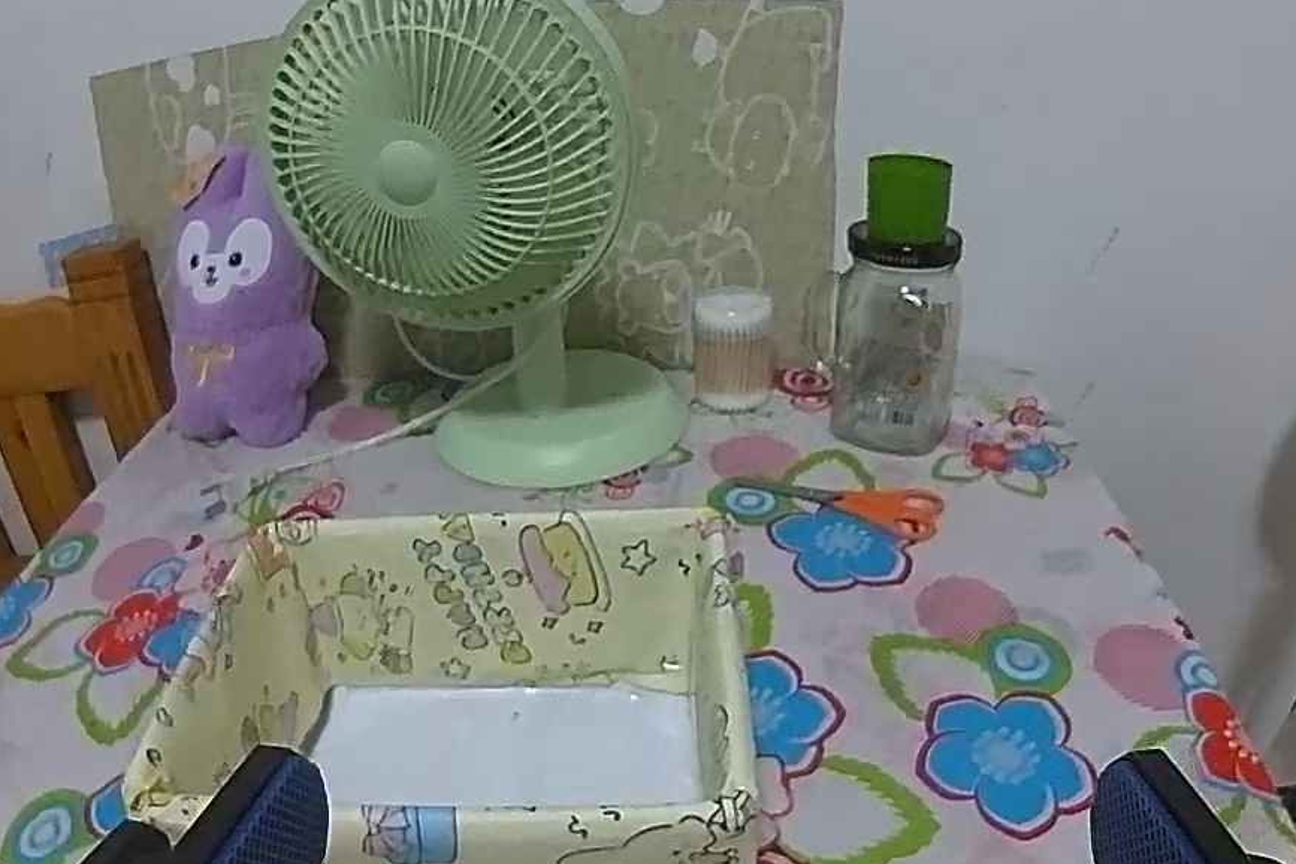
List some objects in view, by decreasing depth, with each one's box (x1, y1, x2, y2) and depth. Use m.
1. cotton swab container: [692, 288, 774, 411], 0.621 m
2. purple plush toy: [172, 145, 327, 447], 0.595 m
3. glass jar: [809, 221, 961, 454], 0.556 m
4. orange scissors: [741, 478, 946, 543], 0.536 m

